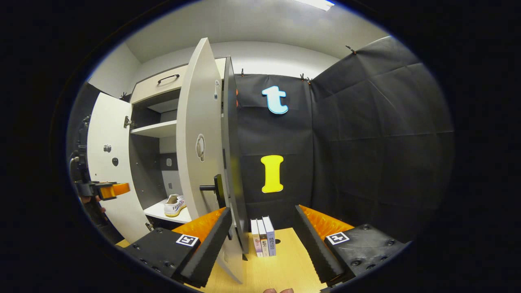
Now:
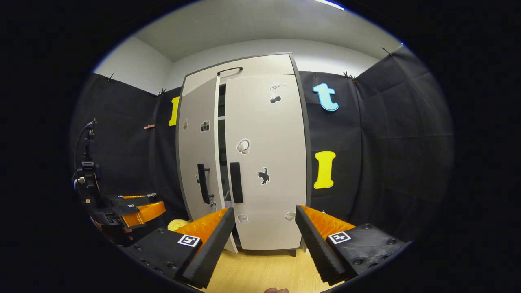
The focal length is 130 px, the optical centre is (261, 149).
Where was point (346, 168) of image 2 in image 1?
[297, 172]
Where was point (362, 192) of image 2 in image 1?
[316, 195]
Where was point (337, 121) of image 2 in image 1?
[286, 124]
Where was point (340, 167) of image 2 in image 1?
[289, 171]
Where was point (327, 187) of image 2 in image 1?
[276, 191]
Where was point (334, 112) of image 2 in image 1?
[283, 116]
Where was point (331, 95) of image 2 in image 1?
[281, 98]
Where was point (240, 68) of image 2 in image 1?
[177, 76]
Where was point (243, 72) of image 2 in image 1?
[179, 79]
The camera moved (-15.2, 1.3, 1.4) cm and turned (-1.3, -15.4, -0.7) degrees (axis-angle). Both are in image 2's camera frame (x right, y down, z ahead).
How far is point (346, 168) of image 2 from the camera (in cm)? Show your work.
Same point in image 1: (297, 172)
Lens distortion: too large to triangulate
Depth ≈ 88.8 cm
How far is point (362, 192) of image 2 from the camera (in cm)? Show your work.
Same point in image 1: (316, 195)
Lens distortion: too large to triangulate
Depth ≈ 80.2 cm
